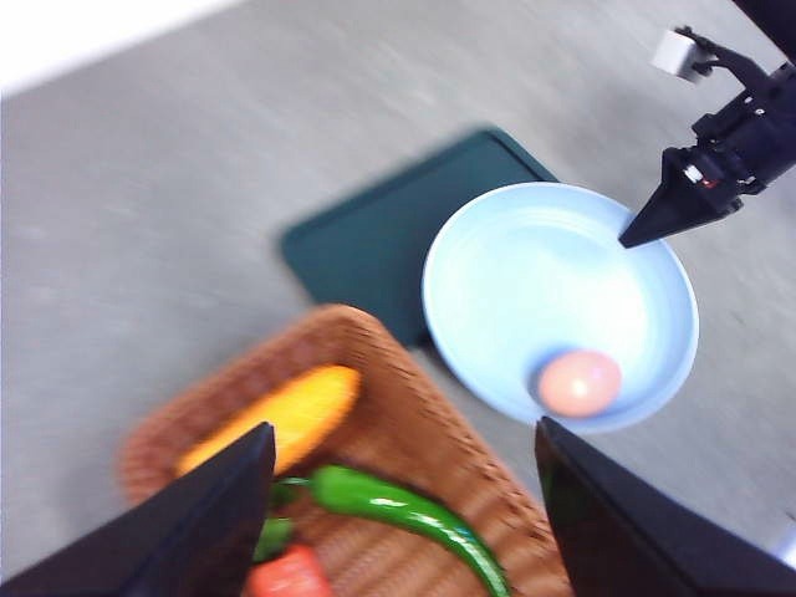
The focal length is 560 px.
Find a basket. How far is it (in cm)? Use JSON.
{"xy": [402, 434], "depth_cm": 42.4}
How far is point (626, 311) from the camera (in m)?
0.482
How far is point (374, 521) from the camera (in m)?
0.385
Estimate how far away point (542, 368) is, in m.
0.450
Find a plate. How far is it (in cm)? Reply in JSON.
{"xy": [531, 280], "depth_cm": 49.3}
